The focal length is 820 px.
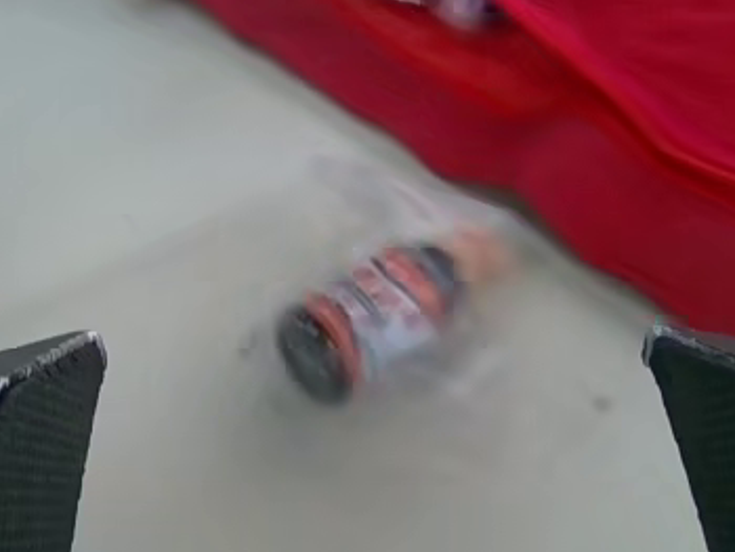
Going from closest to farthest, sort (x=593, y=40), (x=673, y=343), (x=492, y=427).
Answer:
(x=673, y=343) < (x=492, y=427) < (x=593, y=40)

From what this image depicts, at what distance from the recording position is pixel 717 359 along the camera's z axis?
88mm

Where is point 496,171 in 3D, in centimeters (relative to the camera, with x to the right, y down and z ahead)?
(3.9, -3.2, 25.7)

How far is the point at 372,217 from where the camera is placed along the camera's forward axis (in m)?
0.249

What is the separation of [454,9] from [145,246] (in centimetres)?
13.6

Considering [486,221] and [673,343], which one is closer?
[673,343]

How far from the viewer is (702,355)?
0.091m

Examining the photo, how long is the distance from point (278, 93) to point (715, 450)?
0.225 metres

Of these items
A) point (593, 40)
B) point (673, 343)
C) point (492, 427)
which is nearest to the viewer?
point (673, 343)

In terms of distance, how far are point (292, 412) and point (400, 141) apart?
0.108 meters

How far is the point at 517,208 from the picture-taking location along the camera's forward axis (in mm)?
254

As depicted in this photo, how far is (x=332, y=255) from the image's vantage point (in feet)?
0.778

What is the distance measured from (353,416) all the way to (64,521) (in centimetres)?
12.5

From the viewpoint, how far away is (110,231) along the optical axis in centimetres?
24.0

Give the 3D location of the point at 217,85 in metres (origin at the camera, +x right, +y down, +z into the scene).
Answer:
(-0.053, -0.067, 0.288)

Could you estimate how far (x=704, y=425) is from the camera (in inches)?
3.59

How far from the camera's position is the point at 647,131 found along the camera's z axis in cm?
25.2

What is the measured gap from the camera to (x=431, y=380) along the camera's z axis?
211 mm

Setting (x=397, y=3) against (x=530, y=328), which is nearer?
(x=530, y=328)

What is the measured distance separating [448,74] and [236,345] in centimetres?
12.4

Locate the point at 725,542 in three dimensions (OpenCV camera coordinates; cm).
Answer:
(3.7, 2.8, 8.7)
